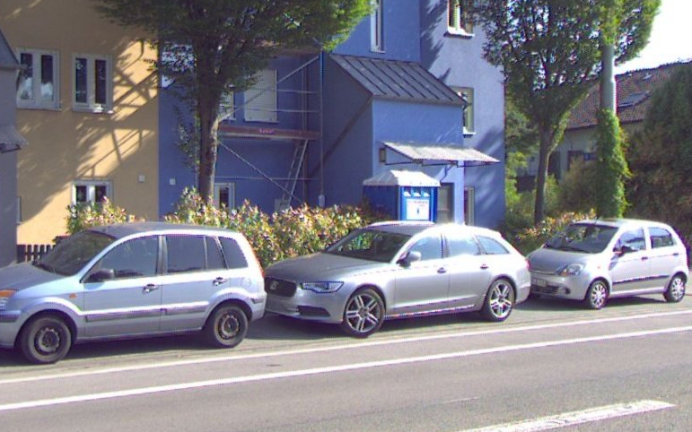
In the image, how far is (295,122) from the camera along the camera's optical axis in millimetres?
21953

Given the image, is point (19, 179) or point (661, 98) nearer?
point (19, 179)

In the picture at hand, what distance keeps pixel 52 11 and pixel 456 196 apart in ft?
34.3

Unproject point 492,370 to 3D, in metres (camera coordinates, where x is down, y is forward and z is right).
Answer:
(1.33, 8.34, 1.27)

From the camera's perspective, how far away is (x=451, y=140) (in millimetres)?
22000

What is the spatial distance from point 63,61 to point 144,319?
9491mm

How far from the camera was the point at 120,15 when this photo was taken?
19172 mm

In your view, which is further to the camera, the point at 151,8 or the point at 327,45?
the point at 327,45

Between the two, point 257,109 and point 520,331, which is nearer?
point 520,331

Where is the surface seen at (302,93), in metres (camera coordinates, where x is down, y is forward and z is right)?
(-2.95, 22.30, -1.11)

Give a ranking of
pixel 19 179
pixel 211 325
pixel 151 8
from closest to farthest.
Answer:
pixel 211 325 → pixel 151 8 → pixel 19 179

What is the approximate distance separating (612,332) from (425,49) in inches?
590

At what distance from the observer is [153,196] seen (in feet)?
64.9

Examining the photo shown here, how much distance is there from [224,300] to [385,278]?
2.70 metres

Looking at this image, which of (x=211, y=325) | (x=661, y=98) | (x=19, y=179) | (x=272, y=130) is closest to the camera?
(x=211, y=325)

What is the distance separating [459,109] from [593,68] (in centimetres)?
368

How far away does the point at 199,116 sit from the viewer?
17.9 meters

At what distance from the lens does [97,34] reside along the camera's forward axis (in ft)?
62.0

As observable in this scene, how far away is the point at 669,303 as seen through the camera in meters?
15.8

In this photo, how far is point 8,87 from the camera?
1508cm

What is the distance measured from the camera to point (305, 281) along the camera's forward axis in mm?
12575

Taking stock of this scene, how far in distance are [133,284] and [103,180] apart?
9048mm

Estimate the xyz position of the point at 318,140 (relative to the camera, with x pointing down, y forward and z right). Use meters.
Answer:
(-1.79, 21.83, -0.72)
